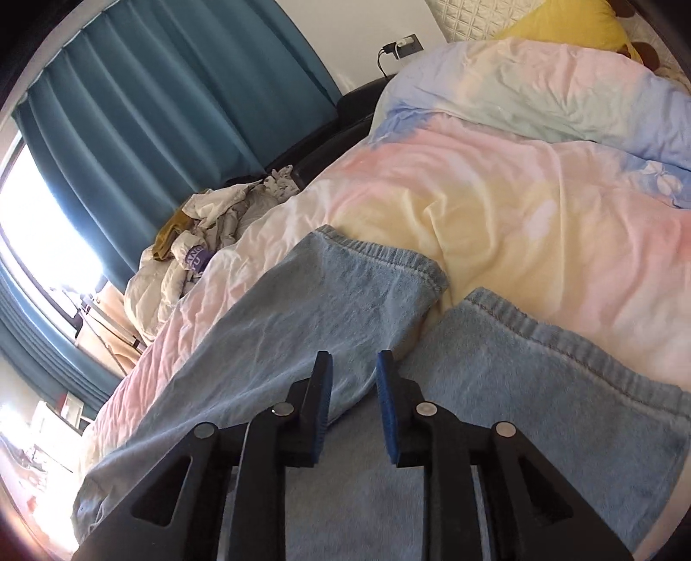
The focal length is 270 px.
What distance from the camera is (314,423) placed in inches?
2.96

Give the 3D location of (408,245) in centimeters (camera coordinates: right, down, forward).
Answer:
(5.9, -4.6, 26.7)

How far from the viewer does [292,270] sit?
1.080 feet

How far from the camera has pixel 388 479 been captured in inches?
5.58

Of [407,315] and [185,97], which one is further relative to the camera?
[185,97]

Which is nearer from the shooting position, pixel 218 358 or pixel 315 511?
pixel 315 511

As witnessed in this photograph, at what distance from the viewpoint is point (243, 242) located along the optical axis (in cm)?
46.1

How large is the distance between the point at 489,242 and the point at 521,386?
14.2 cm

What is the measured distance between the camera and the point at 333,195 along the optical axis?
0.395 meters

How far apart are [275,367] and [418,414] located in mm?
208

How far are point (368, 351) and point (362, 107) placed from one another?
1.359 m

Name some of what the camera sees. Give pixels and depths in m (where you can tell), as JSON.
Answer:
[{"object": "curtain", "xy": [151, 112]}, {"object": "duvet", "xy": [496, 203], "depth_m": 0.238}, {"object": "yellow pillow", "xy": [566, 21]}]

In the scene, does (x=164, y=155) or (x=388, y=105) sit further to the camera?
(x=164, y=155)

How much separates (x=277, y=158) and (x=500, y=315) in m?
1.478

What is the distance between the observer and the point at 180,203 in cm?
114.7

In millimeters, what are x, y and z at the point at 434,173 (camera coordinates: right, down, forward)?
(115, -162, 331)

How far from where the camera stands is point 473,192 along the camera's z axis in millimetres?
263

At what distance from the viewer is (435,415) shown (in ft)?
0.239
